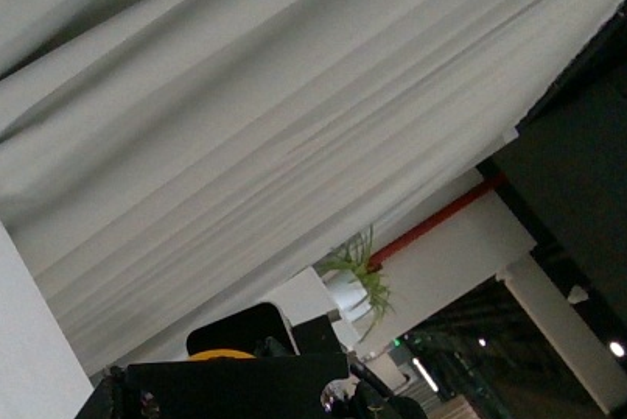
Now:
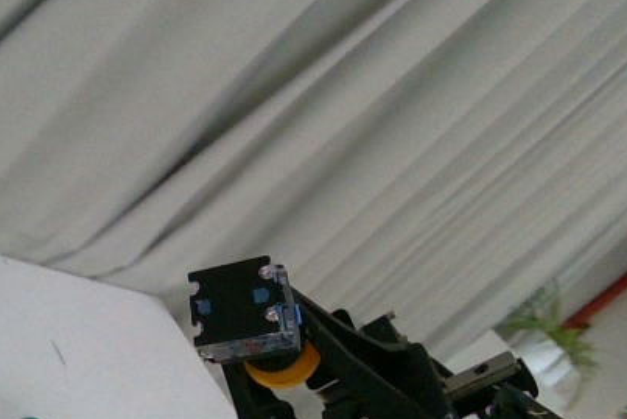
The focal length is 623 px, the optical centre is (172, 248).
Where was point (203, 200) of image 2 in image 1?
[57, 100]
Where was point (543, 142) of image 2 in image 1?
[400, 97]
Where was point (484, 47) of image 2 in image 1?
out of view
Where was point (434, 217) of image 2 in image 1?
[290, 155]
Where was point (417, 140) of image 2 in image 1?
[296, 73]
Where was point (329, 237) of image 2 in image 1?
[188, 163]
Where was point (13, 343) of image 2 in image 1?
out of view
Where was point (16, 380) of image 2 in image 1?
out of view
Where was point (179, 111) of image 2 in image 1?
out of view
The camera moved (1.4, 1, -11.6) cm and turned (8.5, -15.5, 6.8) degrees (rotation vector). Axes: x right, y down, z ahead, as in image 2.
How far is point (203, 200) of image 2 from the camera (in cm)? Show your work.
Match in image 1: (57, 100)
Lens distortion: small
Without the rotation = (57, 100) rotated by (-8.5, 15.5, -6.8) degrees = (217, 201)
Parallax in x = 217 - 203 = 14 px
Pixels from centre = 217 - 172 = 45 px
Depth = (focal length × move right - pixels from centre × move ahead) / parallax = (623 × 1.4 - 45 × (-11.6)) / 14 = (872.2 - (-522)) / 14 = 1394.2 / 14 = 99.6 cm
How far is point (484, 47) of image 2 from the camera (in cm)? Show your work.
Match in image 1: out of view, so can't triangulate
Depth by eye ≈ 94.7 cm
